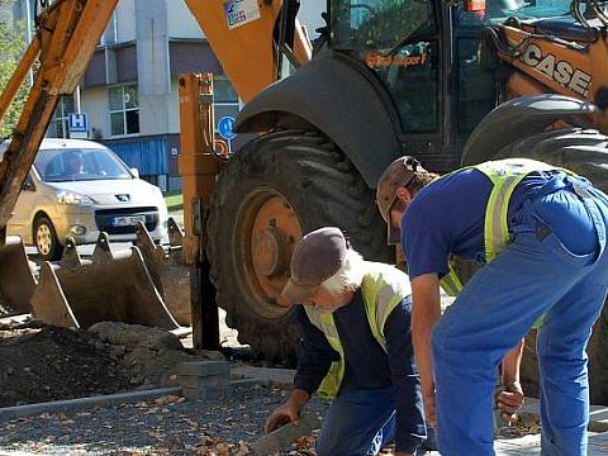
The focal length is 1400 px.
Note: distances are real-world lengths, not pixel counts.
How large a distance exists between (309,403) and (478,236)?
10.3 feet

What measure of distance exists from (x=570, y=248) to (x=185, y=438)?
310 cm

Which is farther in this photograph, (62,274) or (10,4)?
(10,4)

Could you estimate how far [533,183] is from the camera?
17.0ft

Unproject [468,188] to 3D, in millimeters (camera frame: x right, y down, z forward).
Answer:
(606, -148, 5167)

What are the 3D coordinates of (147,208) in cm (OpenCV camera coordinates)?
(-245, -31, 2218)

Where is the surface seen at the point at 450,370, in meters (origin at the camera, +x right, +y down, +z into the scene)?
(0.54, 0.52, 5.13)

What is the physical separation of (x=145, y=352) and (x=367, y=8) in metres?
3.01

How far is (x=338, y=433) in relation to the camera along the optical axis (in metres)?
6.27

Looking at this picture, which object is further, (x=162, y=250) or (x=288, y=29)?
(x=162, y=250)

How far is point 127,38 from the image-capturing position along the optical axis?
41.4 m

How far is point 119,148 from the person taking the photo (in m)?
42.8

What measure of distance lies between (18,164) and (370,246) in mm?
4879

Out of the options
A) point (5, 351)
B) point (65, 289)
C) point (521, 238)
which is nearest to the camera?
point (521, 238)

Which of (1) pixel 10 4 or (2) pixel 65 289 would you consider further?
(1) pixel 10 4

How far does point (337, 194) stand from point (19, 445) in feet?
8.92

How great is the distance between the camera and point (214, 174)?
1103cm

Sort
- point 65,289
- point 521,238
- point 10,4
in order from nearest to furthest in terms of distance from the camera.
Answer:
point 521,238, point 65,289, point 10,4

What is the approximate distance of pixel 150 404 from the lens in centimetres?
872

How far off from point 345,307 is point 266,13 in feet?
17.0

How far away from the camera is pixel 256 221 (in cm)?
1019

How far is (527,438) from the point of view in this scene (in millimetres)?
6753

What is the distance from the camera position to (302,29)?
35.4ft
